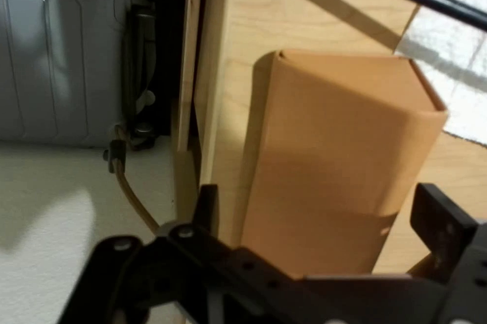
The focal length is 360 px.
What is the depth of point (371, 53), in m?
0.166
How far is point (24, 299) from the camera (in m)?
0.550
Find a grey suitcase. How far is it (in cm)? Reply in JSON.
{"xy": [33, 64], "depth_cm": 66.3}
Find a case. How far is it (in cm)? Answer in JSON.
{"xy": [334, 137], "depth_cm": 14.7}
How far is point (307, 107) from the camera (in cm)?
14.8
